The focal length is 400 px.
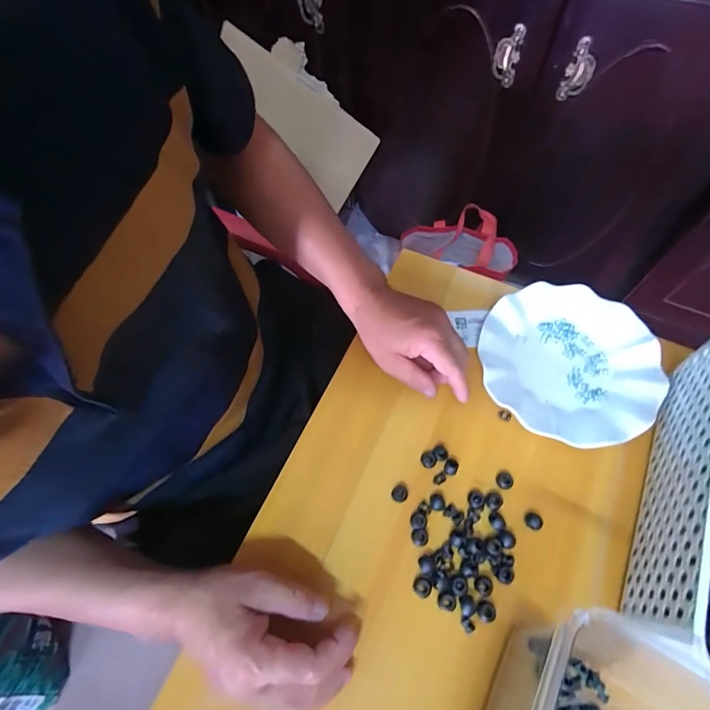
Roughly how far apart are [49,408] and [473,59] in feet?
2.616

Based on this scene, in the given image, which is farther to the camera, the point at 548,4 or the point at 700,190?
the point at 700,190

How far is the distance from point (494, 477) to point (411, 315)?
0.585 feet

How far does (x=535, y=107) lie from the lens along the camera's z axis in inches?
27.52

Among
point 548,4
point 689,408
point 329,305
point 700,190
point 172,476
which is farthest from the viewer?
point 700,190

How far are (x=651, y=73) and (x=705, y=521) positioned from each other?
64.9 centimetres

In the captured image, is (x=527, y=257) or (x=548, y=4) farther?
(x=527, y=257)

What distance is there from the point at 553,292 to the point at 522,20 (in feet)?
1.521

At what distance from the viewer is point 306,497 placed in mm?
383

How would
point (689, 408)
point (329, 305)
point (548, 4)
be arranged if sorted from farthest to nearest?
1. point (548, 4)
2. point (329, 305)
3. point (689, 408)

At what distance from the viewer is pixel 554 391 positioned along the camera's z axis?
0.422 metres

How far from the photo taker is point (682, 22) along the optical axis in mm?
527

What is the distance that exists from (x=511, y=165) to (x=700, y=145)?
293 millimetres

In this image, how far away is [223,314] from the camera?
0.319 m

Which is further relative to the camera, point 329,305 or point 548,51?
point 548,51

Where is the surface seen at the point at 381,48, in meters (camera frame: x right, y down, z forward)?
(0.047, -0.550, 0.708)

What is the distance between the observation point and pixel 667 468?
0.342m

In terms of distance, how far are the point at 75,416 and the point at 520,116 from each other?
82.4 centimetres

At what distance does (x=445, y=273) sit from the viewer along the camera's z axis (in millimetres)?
506

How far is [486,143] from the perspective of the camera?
782 mm

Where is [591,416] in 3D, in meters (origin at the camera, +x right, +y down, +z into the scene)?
(0.242, 0.063, 0.403)

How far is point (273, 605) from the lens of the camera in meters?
0.300

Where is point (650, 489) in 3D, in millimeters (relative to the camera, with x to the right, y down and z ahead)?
(270, 123, 360)
